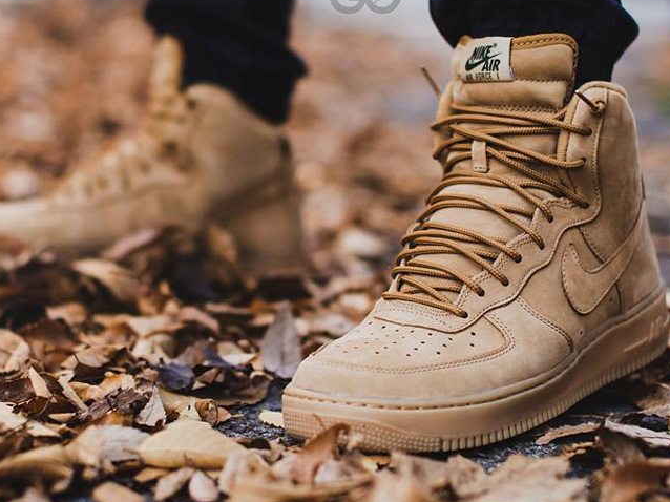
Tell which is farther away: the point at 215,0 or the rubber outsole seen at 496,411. The point at 215,0
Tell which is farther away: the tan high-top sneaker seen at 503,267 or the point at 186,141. The point at 186,141
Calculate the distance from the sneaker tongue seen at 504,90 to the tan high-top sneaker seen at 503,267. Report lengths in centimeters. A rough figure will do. 9cm
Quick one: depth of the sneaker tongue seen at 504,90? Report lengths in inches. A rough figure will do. 35in
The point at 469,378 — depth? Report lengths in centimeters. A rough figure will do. 83cm
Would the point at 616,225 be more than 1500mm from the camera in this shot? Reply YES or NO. NO
